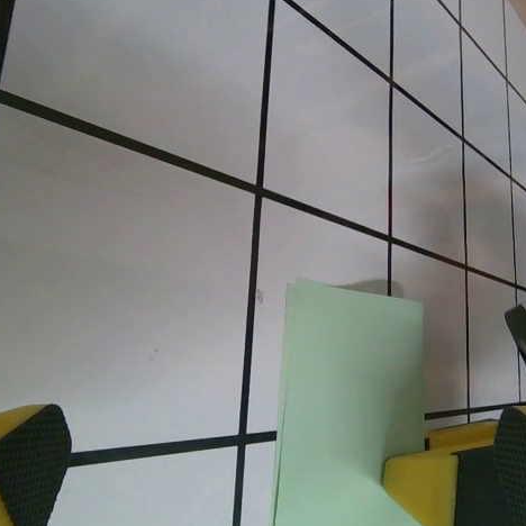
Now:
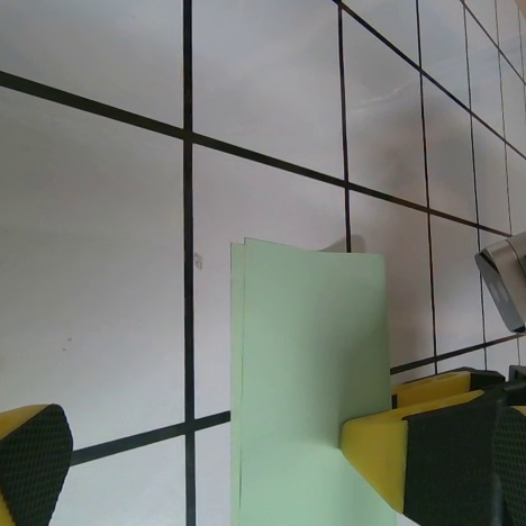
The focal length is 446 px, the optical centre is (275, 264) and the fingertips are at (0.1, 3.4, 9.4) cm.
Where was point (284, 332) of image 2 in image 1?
[327, 366]
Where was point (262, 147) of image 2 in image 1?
[318, 203]
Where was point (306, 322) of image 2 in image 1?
[346, 359]
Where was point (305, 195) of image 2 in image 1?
[353, 246]
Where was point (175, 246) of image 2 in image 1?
[242, 282]
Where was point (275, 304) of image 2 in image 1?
[321, 339]
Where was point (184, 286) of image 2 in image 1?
[247, 317]
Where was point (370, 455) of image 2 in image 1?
[415, 492]
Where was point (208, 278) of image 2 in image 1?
[266, 311]
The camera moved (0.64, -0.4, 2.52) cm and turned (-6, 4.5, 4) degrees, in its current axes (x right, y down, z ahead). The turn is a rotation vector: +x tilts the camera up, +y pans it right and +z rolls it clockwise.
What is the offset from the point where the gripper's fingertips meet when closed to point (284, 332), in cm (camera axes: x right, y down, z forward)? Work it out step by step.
Same point in image 1: (327, 366)
Lens distortion: small
With the camera's turn undone = (327, 366) rotated by (6, -4.5, -4) degrees = (296, 315)
Parallax in y = 315 - 332 = -17 px
Pixels from centre = 315 - 264 = 51 px
Depth = (focal length * move down - pixels from centre * move ahead) / parallax = (446 * (-0.4) - 51 * 2.52) / (-17) = (-178.4 - 128.52) / (-17) = -306.92 / (-17) = 18.1 cm
Right of the camera = (x - centre x) * depth / focal length = (284 - 275) * 18.1 / 446 = 0.4 cm
Down from the camera = (y - centre y) * depth / focal length = (332 - 264) * 18.1 / 446 = 2.8 cm
Offset = (right, down, depth) - fingertips = (0.4, 2.8, 18.1) - (0.1, 3.4, 9.4) = (0.3, -0.6, 8.7) cm
Would the fingertips close on that exact spot? no
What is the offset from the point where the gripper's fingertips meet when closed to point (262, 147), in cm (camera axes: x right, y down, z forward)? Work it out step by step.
Same point in image 1: (318, 203)
Lens distortion: small
With the camera's turn undone = (318, 203) rotated by (6, -4.5, -4) degrees = (277, 153)
Parallax in x = 277 - 262 = 15 px
Pixels from centre = 277 - 275 = 2 px
Depth = (focal length * move right - pixels from centre * move ahead) / parallax = (446 * 0.64 - 2 * 2.52) / 15 = (285.44 - 5.04) / 15 = 280.4 / 15 = 18.7 cm
Right of the camera = (x - centre x) * depth / focal length = (262 - 275) * 18.7 / 446 = -0.5 cm
Down from the camera = (y - centre y) * depth / focal length = (147 - 264) * 18.7 / 446 = -4.9 cm
Offset = (right, down, depth) - fingertips = (-0.5, -4.9, 18.7) - (0.1, 3.4, 9.4) = (-0.6, -8.3, 9.3) cm
Would the fingertips close on that exact spot? no
